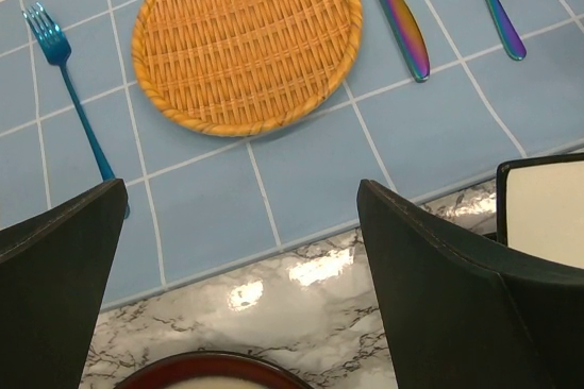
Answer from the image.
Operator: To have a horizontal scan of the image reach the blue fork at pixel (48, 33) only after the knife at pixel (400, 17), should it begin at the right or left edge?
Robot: Right
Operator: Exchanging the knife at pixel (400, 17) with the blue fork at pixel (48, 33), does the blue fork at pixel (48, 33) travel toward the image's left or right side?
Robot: Right
